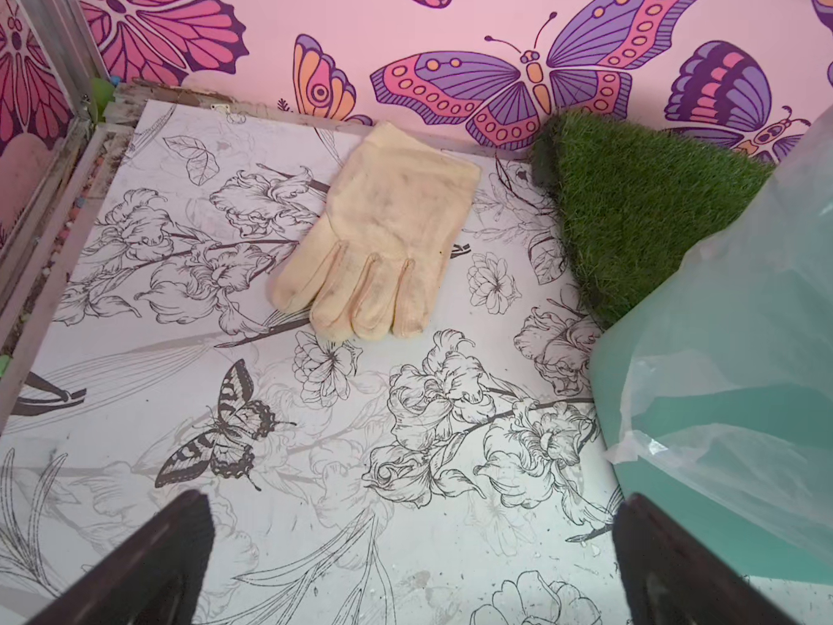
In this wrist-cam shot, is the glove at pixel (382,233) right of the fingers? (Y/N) N
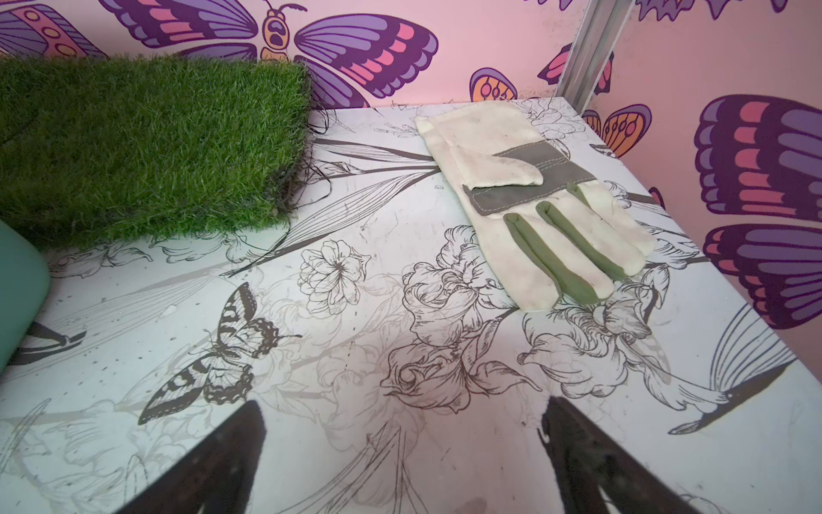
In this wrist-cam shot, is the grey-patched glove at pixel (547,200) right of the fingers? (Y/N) Y
